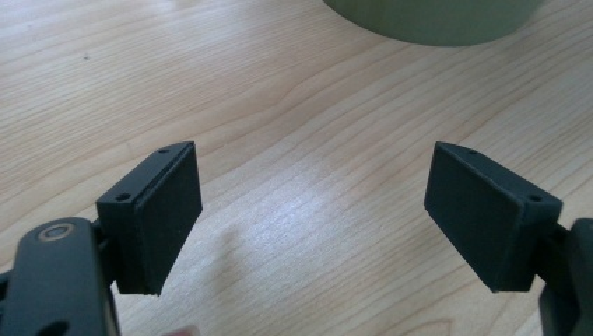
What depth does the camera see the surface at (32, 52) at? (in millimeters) Somewhere near 175 millimetres.
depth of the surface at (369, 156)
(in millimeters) It's roughly 145 millimetres from the lens.
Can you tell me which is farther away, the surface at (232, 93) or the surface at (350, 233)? The surface at (232, 93) is the more distant one.
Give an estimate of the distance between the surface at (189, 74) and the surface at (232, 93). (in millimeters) Roughly 28 millimetres.
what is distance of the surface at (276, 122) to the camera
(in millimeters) 154 millimetres or so.
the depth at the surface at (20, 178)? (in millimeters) Around 137 millimetres.
